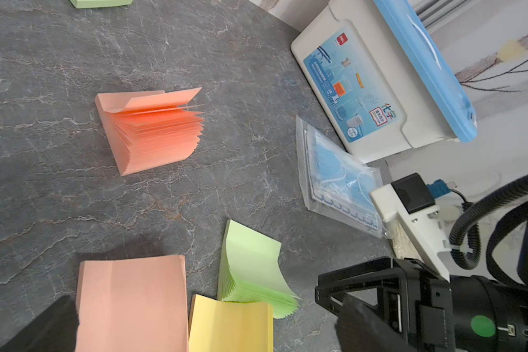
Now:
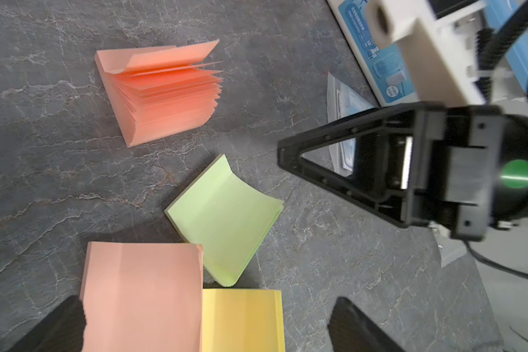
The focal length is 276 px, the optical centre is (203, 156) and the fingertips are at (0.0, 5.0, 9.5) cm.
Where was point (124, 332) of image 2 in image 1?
[117, 341]
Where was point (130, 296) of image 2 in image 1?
[120, 308]
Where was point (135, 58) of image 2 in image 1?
[131, 101]
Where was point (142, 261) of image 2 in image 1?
[131, 274]
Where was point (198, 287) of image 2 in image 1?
[183, 294]
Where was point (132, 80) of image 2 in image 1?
[128, 118]
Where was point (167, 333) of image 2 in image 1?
[157, 338]
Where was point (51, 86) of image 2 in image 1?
[56, 122]
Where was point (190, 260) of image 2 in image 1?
[174, 271]
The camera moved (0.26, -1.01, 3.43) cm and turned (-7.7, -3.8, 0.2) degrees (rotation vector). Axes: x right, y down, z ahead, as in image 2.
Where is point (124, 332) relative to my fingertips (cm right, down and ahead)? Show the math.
In image 1: (117, 341)
Lens distortion: small
Corrected for the turn = (117, 341) rotated by (7.7, 3.8, -0.2) degrees = (143, 289)
Disparity in y = 289 - 332 = -43 px
Pixels from centre = 289 - 156 = 133 px
Depth = (focal length × move down - pixels from centre × move ahead) / disparity = (276 × (-1.01) - 133 × 3.43) / (-43) = (-278.76 - 456.19) / (-43) = -734.95 / (-43) = 17.1 cm
Right of the camera ≈ -4.9 cm
Down from the camera ≈ 10.3 cm
Offset = (right, down, depth) - fingertips = (-4.9, 10.3, 17.1) - (0.0, 5.0, 9.5) = (-4.9, 5.3, 7.6) cm
Between the fingers? no
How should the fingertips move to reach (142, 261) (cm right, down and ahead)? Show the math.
In image 1: (131, 274)
Lens distortion: small
Corrected for the turn = (131, 274) rotated by (7.7, 3.8, -0.2) degrees = (153, 231)
Disparity in y = 231 - 261 = -30 px
Pixels from centre = 231 - 156 = 75 px
Depth = (focal length × move down - pixels from centre × move ahead) / disparity = (276 × (-1.01) - 75 × 3.43) / (-30) = (-278.76 - 257.25) / (-30) = -536.01 / (-30) = 17.9 cm
Right of the camera ≈ -3.9 cm
Down from the camera ≈ 6.4 cm
Offset = (right, down, depth) - fingertips = (-3.9, 6.4, 17.9) - (0.0, 5.0, 9.5) = (-3.9, 1.4, 8.4) cm
Between the fingers? no
